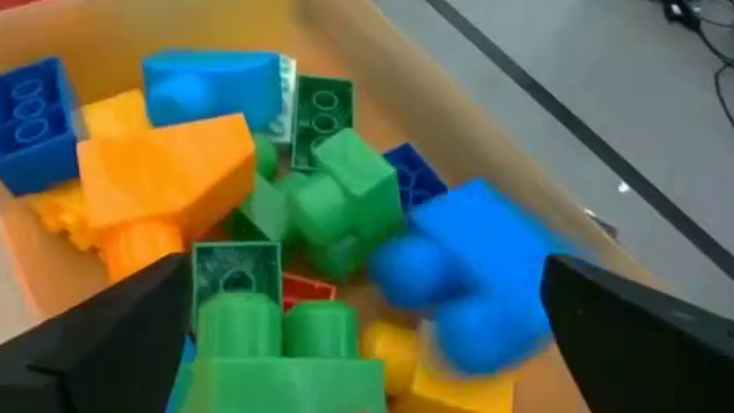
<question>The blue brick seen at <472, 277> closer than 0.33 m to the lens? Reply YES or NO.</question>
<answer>YES</answer>
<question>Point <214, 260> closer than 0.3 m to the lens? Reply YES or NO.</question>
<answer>YES</answer>
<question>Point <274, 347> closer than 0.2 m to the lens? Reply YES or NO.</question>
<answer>YES</answer>
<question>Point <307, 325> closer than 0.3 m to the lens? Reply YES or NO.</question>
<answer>YES</answer>
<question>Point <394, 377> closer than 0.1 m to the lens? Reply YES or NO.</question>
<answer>NO</answer>
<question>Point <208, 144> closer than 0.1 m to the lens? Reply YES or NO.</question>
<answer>NO</answer>
